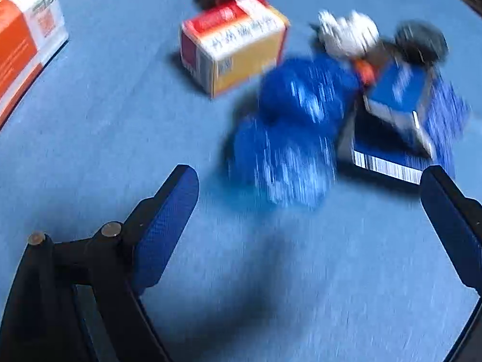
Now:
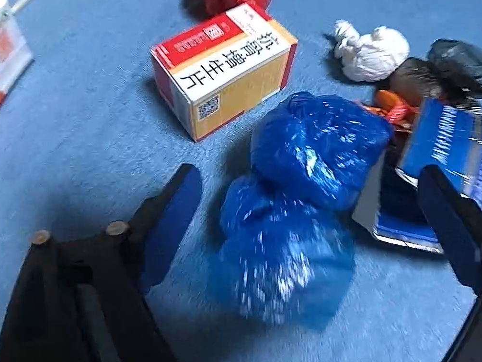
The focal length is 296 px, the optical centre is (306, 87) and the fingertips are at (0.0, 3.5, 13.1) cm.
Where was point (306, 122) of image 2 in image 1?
[298, 72]
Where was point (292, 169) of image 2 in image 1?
[288, 100]
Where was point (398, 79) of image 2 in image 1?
[369, 54]
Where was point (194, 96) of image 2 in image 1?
[216, 54]
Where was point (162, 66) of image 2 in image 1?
[188, 36]
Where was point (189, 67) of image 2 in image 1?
[211, 35]
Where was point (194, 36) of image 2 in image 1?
[213, 15]
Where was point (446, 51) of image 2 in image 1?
[405, 26]
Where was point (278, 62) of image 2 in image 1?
[275, 37]
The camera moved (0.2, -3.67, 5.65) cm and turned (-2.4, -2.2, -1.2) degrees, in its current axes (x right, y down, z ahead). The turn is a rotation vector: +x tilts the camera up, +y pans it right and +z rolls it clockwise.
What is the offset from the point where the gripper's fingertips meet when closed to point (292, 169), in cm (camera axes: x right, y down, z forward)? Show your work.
Match in image 1: (288, 100)
Lens distortion: small
With the camera's turn undone = (288, 100) rotated by (2.4, 2.2, 1.2) degrees = (299, 87)
Parallax in y = 87 − 169 = -82 px
Pixels from centre = 87 − 87 = 0 px
Depth = (focal length × move down − pixels from centre × move ahead) ÷ parallax = (296 × (-3.67) − 0 × 5.65) ÷ (-82) = (-1086.32 − 0) ÷ (-82) = -1086.32 ÷ (-82) = 13.2 cm
Right of the camera = (x − centre x) × depth ÷ focal length = (292 − 306) × 13.2 ÷ 296 = -0.6 cm
Down from the camera = (y − centre y) × depth ÷ focal length = (169 − 87) × 13.2 ÷ 296 = 3.7 cm
From the fingertips = (right, down, depth) − fingertips = (-0.6, 3.7, 13.2) − (0.0, 3.5, 13.1) = (-0.6, 0.2, 0.1) cm
Would the fingertips close on that exact spot? yes
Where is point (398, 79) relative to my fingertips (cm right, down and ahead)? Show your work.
Match in image 1: (369, 54)
Lens distortion: small
With the camera's turn undone = (369, 54) rotated by (2.4, 2.2, 1.2) degrees = (382, 42)
Parallax in y = 42 − 79 = -37 px
Pixels from centre = 42 − 87 = -45 px
Depth = (focal length × move down − pixels from centre × move ahead) ÷ parallax = (296 × (-3.67) − (-45) × 5.65) ÷ (-37) = (-1086.32 − (-254.25)) ÷ (-37) = -832.07 ÷ (-37) = 22.5 cm
Right of the camera ≈ 7.2 cm
Down from the camera ≈ -0.7 cm
From the fingertips = (right, down, depth) − fingertips = (7.2, -0.7, 22.5) − (0.0, 3.5, 13.1) = (7.2, -4.2, 9.4) cm
Would the fingertips close on that exact spot? no
